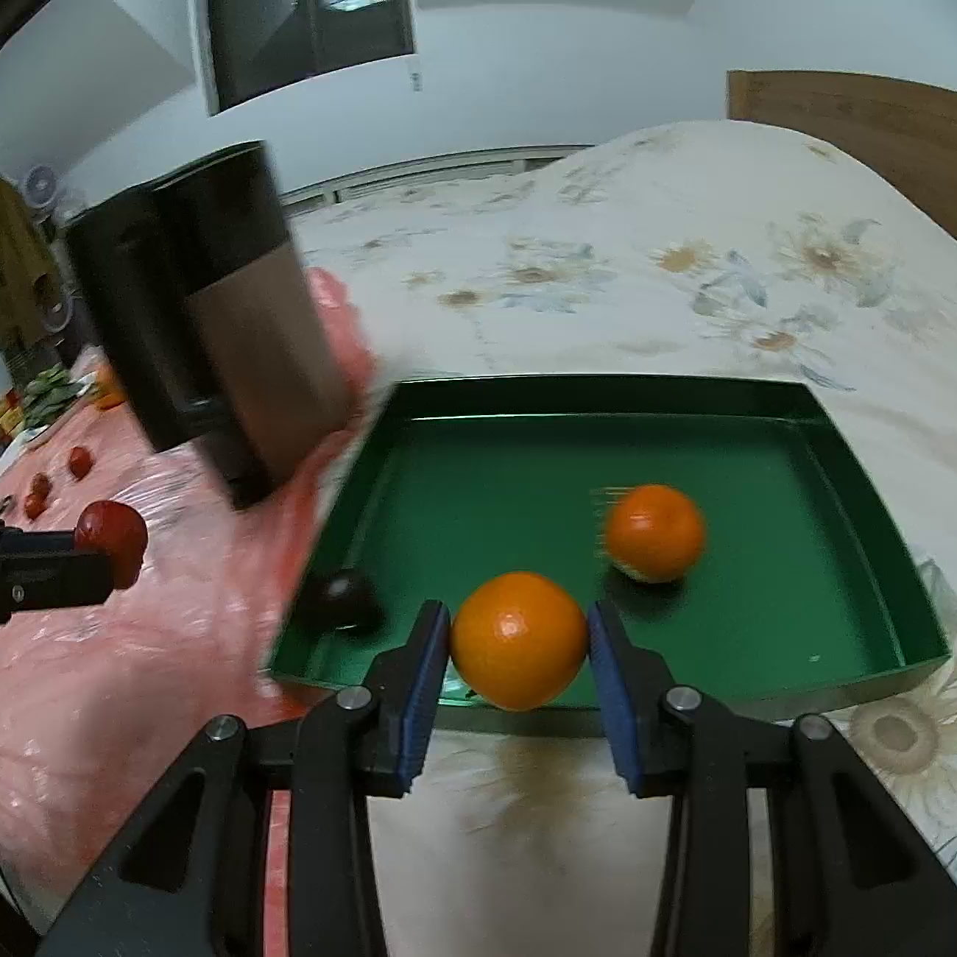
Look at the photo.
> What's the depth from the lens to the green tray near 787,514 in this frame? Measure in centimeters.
23.2cm.
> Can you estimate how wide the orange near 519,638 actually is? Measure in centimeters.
3.5cm.
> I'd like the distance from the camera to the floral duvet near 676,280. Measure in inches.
18.1in.
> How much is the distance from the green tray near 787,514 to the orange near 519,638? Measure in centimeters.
20.4cm.
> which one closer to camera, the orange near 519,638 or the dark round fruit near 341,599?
The orange.
